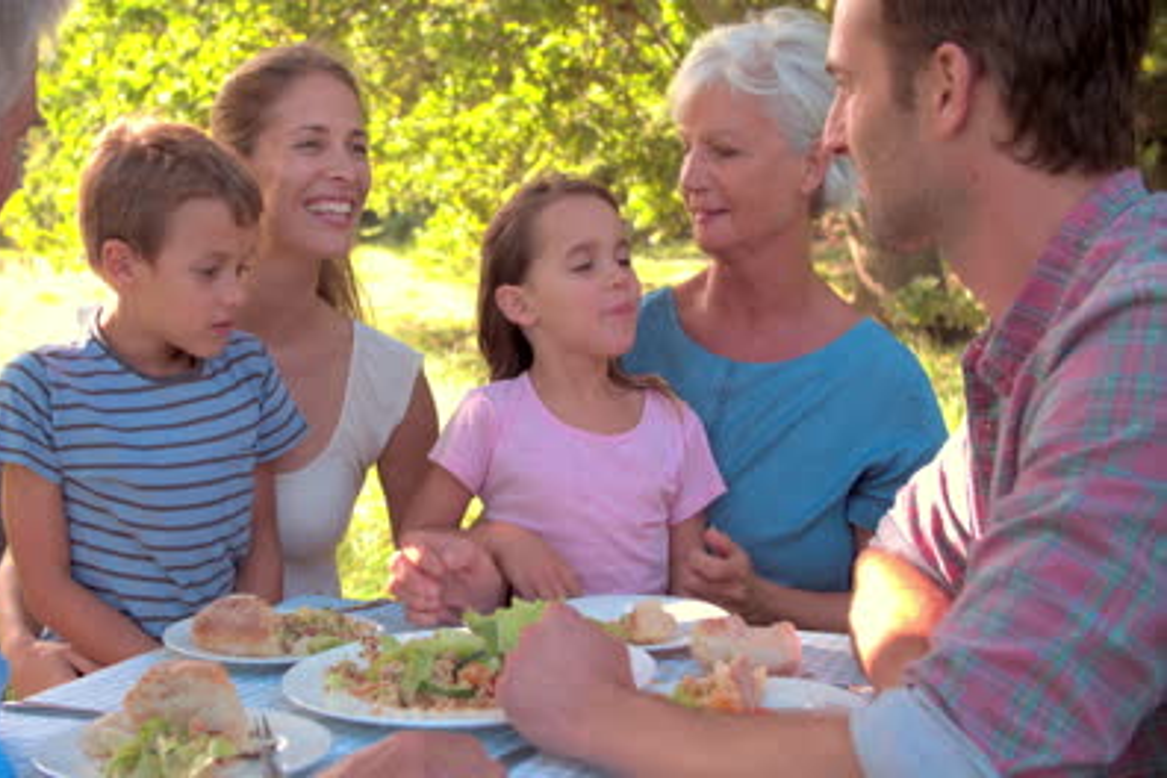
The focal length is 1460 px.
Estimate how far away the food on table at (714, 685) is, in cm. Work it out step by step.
Edge pixels: (671, 690), (761, 702)
Physical span ~ 12.8 cm
Span in pixels = sqrt((761 - 671)**2 + (702 - 690)**2) = 91 px
Distance = focal length * physical span / span in pixels = 1460 * 12.8 / 91 = 205.4 cm
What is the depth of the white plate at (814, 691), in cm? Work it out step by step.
Edge pixels: (762, 694), (866, 697)
Physical span ~ 15.3 cm
Span in pixels = sqrt((866 - 762)**2 + (697 - 694)**2) = 104 px
Distance = focal length * physical span / span in pixels = 1460 * 15.3 / 104 = 214.8 cm
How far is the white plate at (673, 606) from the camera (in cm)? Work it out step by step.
Edge pixels: (578, 612), (728, 612)
Physical span ~ 27.3 cm
Span in pixels = 728 - 578 = 150 px
Distance = focal length * physical span / span in pixels = 1460 * 27.3 / 150 = 265.7 cm
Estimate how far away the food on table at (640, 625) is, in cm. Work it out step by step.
Edge pixels: (603, 624), (677, 624)
Physical span ~ 12.4 cm
Span in pixels = 677 - 603 = 74 px
Distance = focal length * physical span / span in pixels = 1460 * 12.4 / 74 = 244.6 cm
